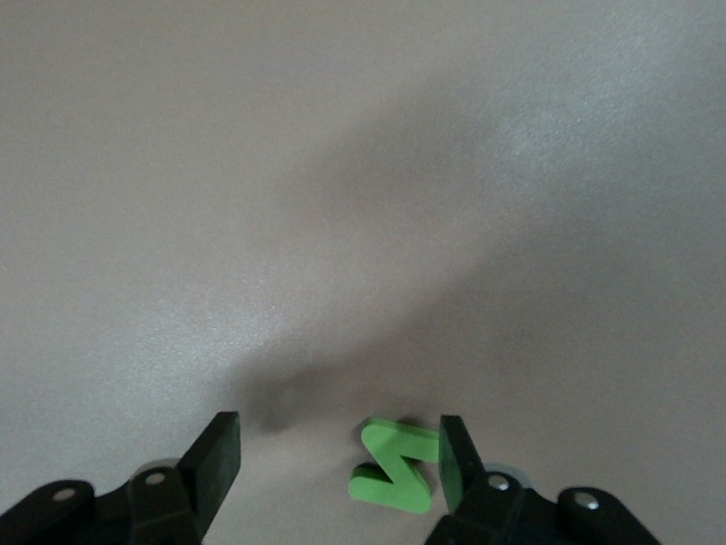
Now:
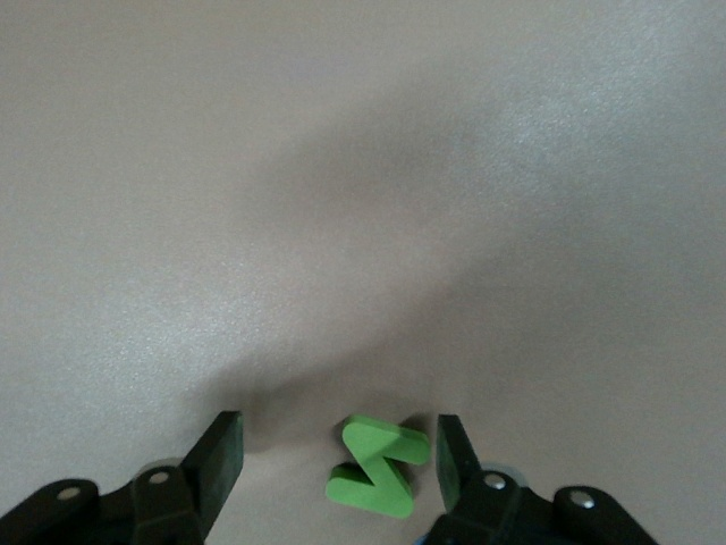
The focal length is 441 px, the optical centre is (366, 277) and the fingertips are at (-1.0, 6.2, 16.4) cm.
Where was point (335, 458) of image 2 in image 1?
[356, 458]
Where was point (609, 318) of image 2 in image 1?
[613, 317]
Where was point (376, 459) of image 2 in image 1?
[393, 458]
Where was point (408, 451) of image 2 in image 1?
[424, 450]
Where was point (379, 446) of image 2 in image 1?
[396, 446]
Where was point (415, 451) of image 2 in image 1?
[430, 449]
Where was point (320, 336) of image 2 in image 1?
[337, 344]
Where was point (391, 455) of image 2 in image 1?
[408, 454]
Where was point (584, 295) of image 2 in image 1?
[587, 296]
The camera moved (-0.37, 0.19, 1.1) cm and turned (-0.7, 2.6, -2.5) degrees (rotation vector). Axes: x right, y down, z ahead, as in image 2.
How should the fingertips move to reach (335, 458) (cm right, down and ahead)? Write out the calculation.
In image 1: (356, 458)
Lens distortion: small
Corrected for the turn = (356, 458) rotated by (0.7, -2.6, 2.5) degrees = (328, 451)
Disparity in x = 328 - 335 = -7 px, too small to triangulate
Depth ~ 16.2 cm
Right of the camera = (x - centre x) * depth / focal length = (335 - 366) * 16.2 / 441 = -1.1 cm
Down from the camera = (y - centre y) * depth / focal length = (458 - 277) * 16.2 / 441 = 6.6 cm
From the fingertips = (right, down, depth) - fingertips = (-1.1, 6.6, 16.2) - (-1.0, 6.2, 16.4) = (-0.1, 0.4, -0.2) cm
Between the fingers? yes
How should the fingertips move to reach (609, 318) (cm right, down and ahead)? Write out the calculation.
In image 1: (613, 317)
Lens distortion: small
Corrected for the turn = (613, 317) rotated by (0.7, -2.6, 2.5) degrees = (585, 321)
Disparity in x = 585 - 609 = -24 px
Pixels from centre = 585 - 366 = 219 px
Depth = (focal length * move right - pixels from centre * move ahead) / disparity = (441 * (-0.37) - 219 * 1.1) / (-24) = (-163.17 - 240.9) / (-24) = -404.07 / (-24) = 16.8 cm
Right of the camera = (x - centre x) * depth / focal length = (609 - 366) * 16.8 / 441 = 9.3 cm
Down from the camera = (y - centre y) * depth / focal length = (318 - 277) * 16.8 / 441 = 1.6 cm
From the fingertips = (right, down, depth) - fingertips = (9.3, 1.6, 16.8) - (-1.0, 6.2, 16.4) = (10.3, -4.6, 0.4) cm
Between the fingers? no
